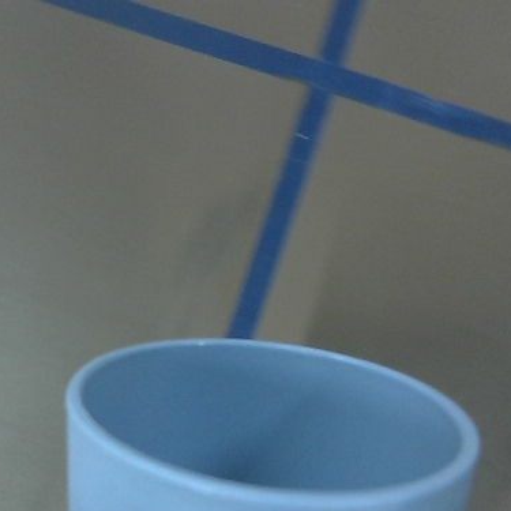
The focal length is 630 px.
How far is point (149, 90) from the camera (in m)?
0.232
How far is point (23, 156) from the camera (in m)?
0.236
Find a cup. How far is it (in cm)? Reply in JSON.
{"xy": [269, 493], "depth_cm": 10.0}
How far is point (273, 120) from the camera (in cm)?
23.1
